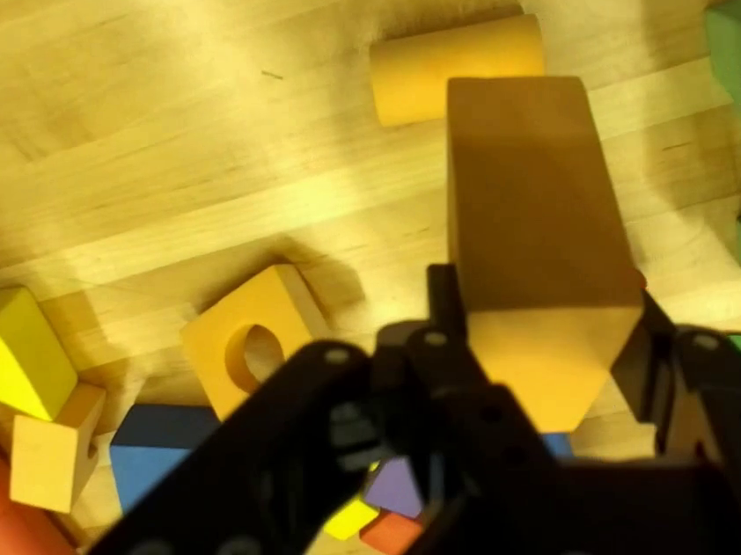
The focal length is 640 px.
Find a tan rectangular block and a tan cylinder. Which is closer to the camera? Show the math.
Tan rectangular block: pixel (535, 200), depth ≈ 14.6 cm
Tan cylinder: pixel (423, 71), depth ≈ 27.7 cm
Comparison: 14.6 < 27.7
Closer: tan rectangular block
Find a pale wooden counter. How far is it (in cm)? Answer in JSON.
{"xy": [187, 178], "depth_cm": 34.2}
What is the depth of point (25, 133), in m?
0.332
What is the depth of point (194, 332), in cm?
36.0
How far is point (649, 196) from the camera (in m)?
0.343
